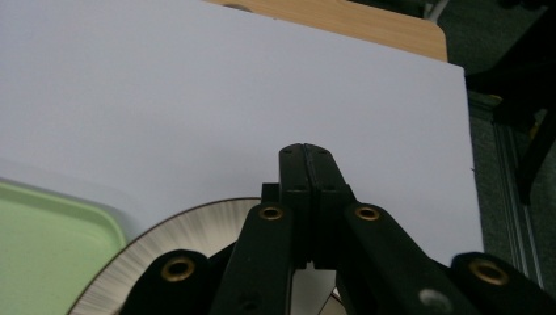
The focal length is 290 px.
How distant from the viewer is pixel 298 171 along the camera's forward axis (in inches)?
3.69

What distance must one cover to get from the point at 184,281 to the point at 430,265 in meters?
0.048

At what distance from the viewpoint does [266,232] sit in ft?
0.216

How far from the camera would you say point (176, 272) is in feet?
0.198

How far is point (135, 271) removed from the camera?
0.147 metres

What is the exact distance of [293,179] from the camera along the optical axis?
0.088 m

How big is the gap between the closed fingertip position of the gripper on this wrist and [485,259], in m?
0.065

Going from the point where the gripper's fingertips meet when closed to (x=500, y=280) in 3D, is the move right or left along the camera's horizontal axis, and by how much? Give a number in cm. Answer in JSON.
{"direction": "right", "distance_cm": 3.4}

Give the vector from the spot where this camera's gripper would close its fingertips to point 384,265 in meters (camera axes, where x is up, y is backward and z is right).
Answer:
(-0.013, 0.057, 0.012)

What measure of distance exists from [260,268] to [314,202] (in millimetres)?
32

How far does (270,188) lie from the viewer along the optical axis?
0.320 ft

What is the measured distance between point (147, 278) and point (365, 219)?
50mm

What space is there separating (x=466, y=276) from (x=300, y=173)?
50 mm

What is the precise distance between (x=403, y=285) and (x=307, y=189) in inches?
1.45

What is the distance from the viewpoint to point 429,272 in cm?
5.3

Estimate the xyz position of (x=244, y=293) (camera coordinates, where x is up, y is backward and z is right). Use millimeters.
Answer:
(-24, -50, -6)

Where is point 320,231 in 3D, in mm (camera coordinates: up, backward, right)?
(-21, -81, 13)

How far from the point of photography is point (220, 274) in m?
0.066

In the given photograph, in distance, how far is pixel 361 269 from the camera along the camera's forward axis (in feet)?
0.211

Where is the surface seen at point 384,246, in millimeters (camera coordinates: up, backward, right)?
(-19, -60, 23)

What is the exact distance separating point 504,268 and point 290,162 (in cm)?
6.4
